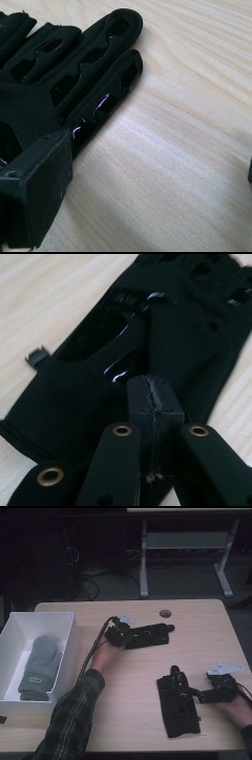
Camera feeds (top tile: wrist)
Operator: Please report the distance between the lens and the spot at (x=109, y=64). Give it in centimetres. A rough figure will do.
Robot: around 12 centimetres
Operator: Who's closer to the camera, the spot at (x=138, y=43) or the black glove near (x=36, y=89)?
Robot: the black glove near (x=36, y=89)
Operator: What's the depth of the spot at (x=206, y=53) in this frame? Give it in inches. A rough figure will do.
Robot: around 5 inches
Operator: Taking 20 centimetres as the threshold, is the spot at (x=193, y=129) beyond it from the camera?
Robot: no
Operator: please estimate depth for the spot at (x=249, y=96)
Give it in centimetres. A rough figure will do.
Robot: around 12 centimetres
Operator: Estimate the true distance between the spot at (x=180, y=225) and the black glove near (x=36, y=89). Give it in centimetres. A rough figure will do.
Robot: around 9 centimetres
